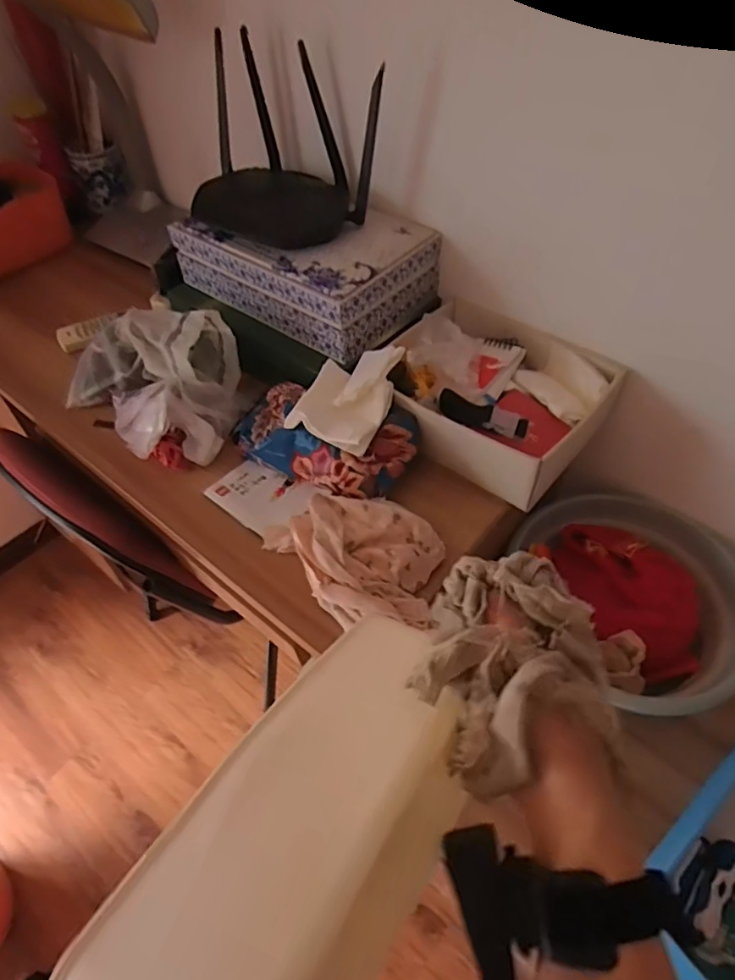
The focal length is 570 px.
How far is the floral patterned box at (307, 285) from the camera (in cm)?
82.9
